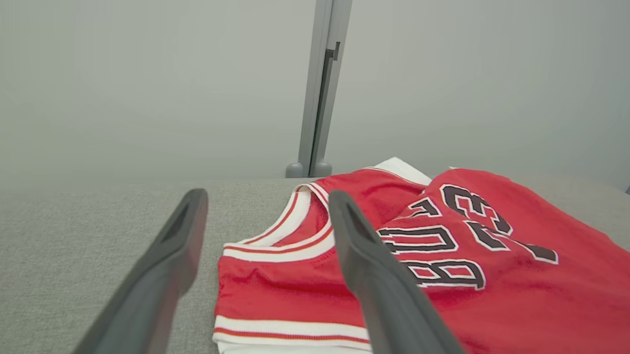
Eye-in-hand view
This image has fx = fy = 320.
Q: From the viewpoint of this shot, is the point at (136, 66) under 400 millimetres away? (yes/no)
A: No
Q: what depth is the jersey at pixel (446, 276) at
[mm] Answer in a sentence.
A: The distance from the camera to the jersey at pixel (446, 276) comes out to 250 millimetres.
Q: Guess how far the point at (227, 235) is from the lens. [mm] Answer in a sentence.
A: Looking through the camera, the point at (227, 235) is about 296 millimetres away.
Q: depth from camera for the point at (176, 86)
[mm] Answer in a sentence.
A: Looking through the camera, the point at (176, 86) is about 578 millimetres away.
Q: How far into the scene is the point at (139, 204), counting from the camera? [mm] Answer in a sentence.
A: The point at (139, 204) has a depth from the camera of 336 millimetres.
